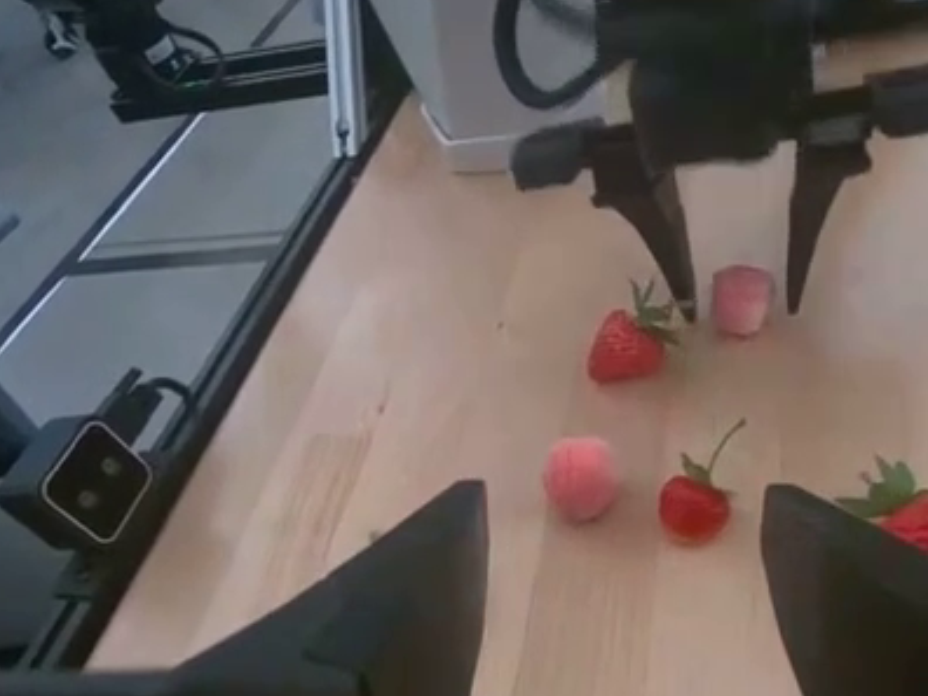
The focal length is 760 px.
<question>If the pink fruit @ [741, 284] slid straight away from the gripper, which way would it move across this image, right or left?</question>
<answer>Right</answer>
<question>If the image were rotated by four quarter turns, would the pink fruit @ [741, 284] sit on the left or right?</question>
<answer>Right</answer>
